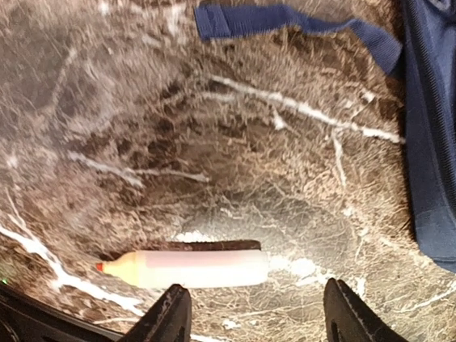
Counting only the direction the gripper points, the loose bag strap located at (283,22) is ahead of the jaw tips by 9.2cm.
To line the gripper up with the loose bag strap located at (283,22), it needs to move 1.4cm right.
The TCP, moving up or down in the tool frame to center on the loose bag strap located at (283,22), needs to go 9.3cm up.
